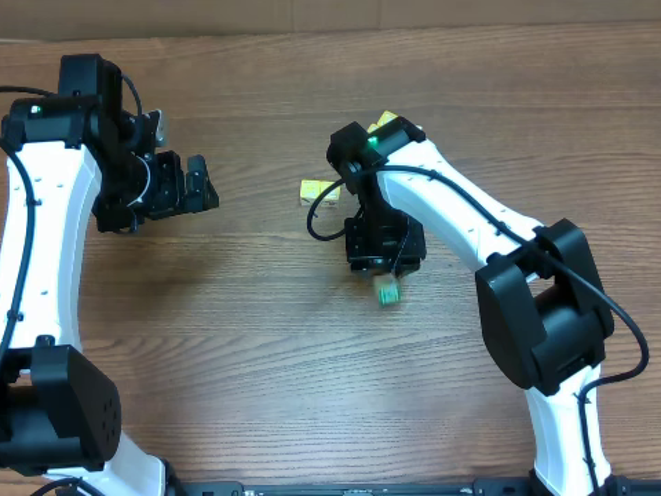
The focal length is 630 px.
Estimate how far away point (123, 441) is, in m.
0.595
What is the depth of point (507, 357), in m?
0.543
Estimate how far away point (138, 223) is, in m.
0.786
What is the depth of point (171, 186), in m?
0.690
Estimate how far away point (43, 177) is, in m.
0.500
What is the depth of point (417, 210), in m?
0.618
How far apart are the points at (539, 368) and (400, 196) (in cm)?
21.3
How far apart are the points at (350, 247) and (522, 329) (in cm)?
32.8
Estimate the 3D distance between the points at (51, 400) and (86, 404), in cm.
2.5
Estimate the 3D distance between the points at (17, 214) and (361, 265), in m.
0.451
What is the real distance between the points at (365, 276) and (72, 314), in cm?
44.0
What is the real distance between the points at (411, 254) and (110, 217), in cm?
36.6
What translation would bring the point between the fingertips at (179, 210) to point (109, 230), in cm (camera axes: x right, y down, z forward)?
-7.1, 2.8, -6.0
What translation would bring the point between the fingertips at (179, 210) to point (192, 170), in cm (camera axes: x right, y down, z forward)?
3.0, -4.0, -8.4
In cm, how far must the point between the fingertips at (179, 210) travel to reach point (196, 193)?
10.1
